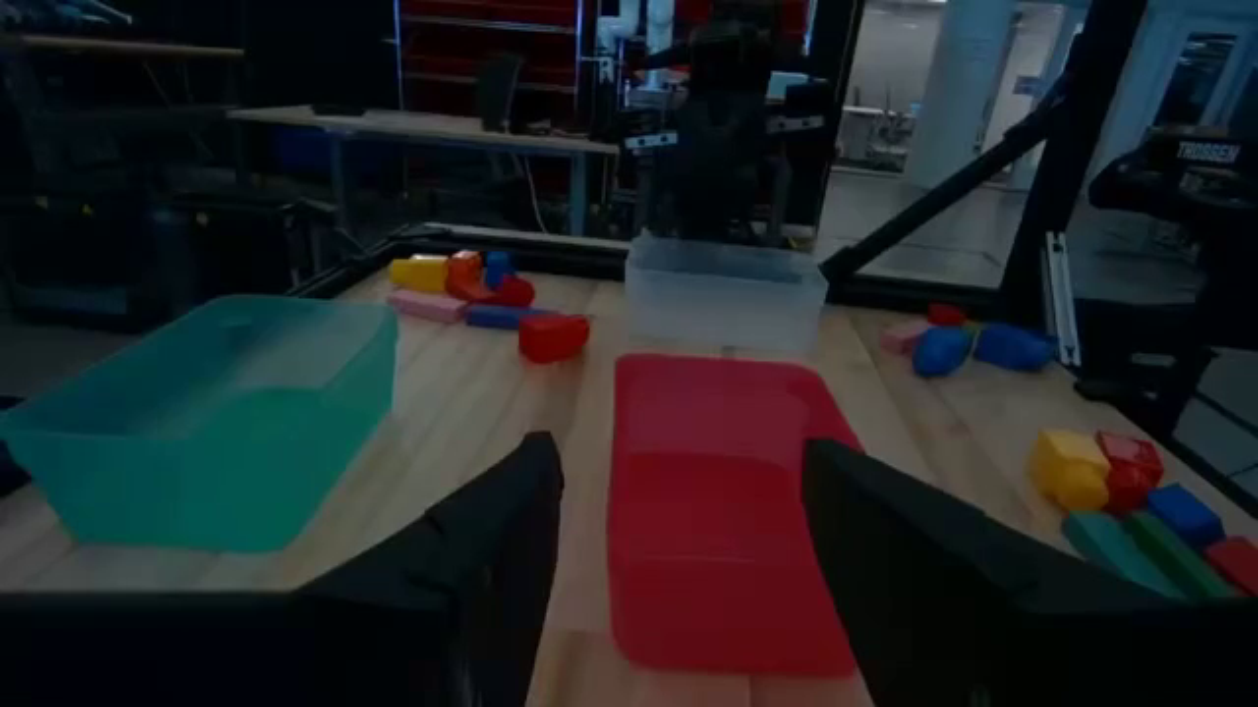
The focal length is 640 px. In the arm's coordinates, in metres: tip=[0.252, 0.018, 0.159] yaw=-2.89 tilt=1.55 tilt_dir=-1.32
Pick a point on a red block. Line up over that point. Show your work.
Red block: pixel (553, 332)
Spot straight below the gripper: below the picture
Gap right in the picture ≈ -0.069 m
Gap up in the picture ≈ 0.405 m
Picture right, in the arm's axes = (cos(yaw), sin(yaw)) = (cos(-2.89), sin(-2.89)) = (-0.969, -0.249)
Picture up, in the arm's axes = (-sin(yaw), cos(yaw)) = (0.249, -0.969)
Move = gap right × picture right + gap up × picture up = -0.069 × (-0.969, -0.249) + 0.405 × (0.249, -0.969) = (0.168, -0.375) m
New position = tip + move = (0.252, 0.018) + (0.168, -0.375) = (0.420, -0.357) m
Distance to move = √(0.168² + (-0.375)²) = 0.411 m
Lined up to begin with (within 0.02 m)? 0.411 ≥ 0.02, so no
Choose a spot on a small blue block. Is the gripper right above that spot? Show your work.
Small blue block: pixel (1182, 511)
Spot straight below the gripper: below the picture
Gap right in the picture ≈ 0.305 m
Gap up in the picture ≈ 0.203 m
Picture right, in the arm's axes = (cos(yaw), sin(yaw)) = (cos(-2.89), sin(-2.89)) = (-0.969, -0.249)
Picture up, in the arm's axes = (-sin(yaw), cos(yaw)) = (0.249, -0.969)
Move = gap right × picture right + gap up × picture up = 0.305 × (-0.969, -0.249) + 0.203 × (0.249, -0.969) = (-0.245, -0.273) m
New position = tip + move = (0.252, 0.018) + (-0.245, -0.273) = (0.007, -0.255) m
Distance to move = √((-0.245)² + (-0.273)²) = 0.367 m
Lined up (within 0.02 m)? 0.367 ≥ 0.02, so no
